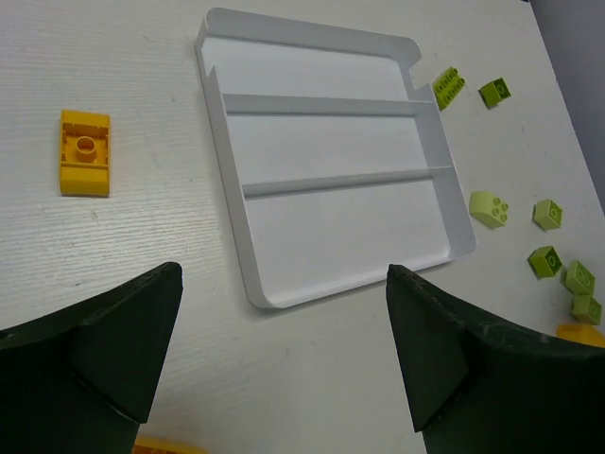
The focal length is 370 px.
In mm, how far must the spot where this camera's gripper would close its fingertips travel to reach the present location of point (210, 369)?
176

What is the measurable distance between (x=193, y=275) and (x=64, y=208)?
104 millimetres

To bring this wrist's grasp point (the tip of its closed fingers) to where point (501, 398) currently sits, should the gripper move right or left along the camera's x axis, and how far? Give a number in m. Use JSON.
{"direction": "right", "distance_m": 0.042}

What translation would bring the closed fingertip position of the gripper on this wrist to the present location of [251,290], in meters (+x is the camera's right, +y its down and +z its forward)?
(-0.030, 0.032, 0.152)

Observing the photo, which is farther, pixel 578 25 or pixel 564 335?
pixel 578 25

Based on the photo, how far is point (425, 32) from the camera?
51.3 centimetres

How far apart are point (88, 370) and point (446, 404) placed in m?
0.085

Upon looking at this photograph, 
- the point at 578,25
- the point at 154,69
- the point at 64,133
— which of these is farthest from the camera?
the point at 578,25

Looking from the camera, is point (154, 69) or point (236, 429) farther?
point (154, 69)

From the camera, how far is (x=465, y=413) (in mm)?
79

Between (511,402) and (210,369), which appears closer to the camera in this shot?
(511,402)

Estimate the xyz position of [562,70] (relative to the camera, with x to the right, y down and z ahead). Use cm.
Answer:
(51.8, -30.9, 71.0)

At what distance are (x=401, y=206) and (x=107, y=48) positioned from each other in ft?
1.052

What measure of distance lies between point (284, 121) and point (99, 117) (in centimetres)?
16.5

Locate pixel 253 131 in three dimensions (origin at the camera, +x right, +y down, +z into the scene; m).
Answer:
(-0.039, -0.092, 0.348)

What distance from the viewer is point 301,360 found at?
32.4 centimetres

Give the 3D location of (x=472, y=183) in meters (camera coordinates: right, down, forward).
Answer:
(0.234, -0.063, 0.489)

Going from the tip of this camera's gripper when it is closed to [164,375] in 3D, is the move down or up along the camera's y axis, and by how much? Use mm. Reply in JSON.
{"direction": "down", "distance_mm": 90}

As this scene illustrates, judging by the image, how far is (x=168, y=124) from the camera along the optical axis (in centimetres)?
31.4

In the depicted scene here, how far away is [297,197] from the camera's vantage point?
13.97 inches

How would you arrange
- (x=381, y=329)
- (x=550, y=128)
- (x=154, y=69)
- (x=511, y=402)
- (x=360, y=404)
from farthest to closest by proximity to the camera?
(x=550, y=128) → (x=381, y=329) → (x=360, y=404) → (x=154, y=69) → (x=511, y=402)

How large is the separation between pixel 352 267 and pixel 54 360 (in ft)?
1.026

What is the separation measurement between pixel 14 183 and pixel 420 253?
0.375m

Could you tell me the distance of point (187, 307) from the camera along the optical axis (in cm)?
29.0

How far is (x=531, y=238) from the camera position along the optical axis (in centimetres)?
52.4

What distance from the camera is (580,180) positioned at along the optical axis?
628mm

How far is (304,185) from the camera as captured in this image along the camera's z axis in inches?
13.94
